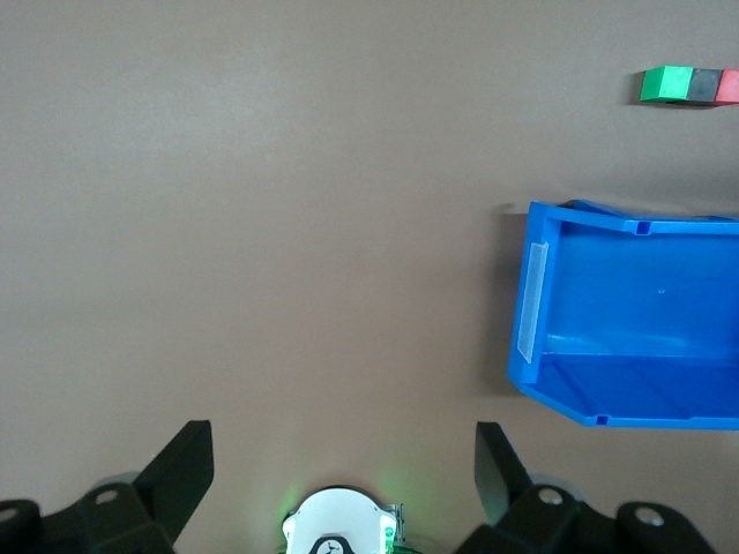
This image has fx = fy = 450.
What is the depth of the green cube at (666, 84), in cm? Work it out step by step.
True span ≈ 3.7 cm
Opposite edges: (666, 66), (666, 100)
Span in pixels = 100 - 66 = 34 px
Depth = focal length · true span / span in pixels = 450 · 3.7 / 34 = 49.0 cm
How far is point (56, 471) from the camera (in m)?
0.729
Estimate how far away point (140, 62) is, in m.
0.541
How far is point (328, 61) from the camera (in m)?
0.536
